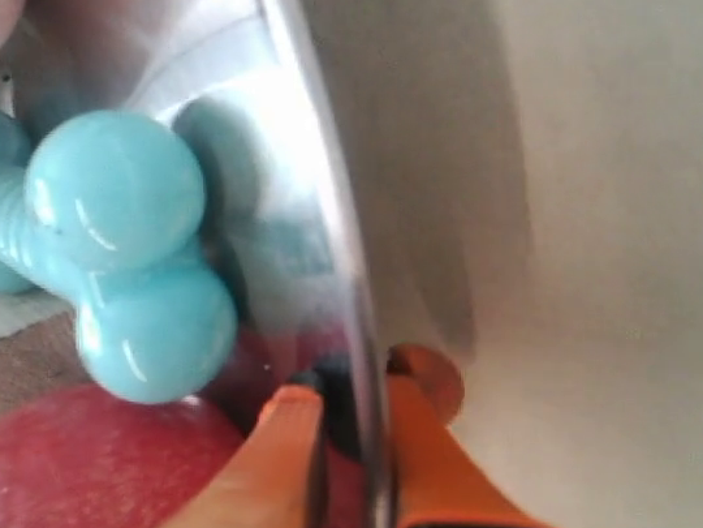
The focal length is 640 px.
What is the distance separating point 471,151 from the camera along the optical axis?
122mm

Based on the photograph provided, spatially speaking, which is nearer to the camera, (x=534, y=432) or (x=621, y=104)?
(x=621, y=104)

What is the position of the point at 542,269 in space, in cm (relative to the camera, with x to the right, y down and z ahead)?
(3.6, 0.1, 12.1)

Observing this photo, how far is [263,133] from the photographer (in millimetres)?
116

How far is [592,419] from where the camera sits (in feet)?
0.408

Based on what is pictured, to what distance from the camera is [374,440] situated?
105mm

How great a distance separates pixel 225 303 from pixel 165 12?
2.20 inches

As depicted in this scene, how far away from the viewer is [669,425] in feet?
0.368

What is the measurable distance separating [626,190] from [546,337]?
35 mm

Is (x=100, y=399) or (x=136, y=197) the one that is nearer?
(x=136, y=197)

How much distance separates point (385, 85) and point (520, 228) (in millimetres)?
40

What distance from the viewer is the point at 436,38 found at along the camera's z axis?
0.120 metres

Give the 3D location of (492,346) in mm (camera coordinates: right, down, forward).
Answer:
(30, 17, 136)

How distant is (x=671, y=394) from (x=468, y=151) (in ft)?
0.182

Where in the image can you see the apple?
(57, 486)

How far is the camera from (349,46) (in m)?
0.134

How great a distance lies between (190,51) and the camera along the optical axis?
0.120m
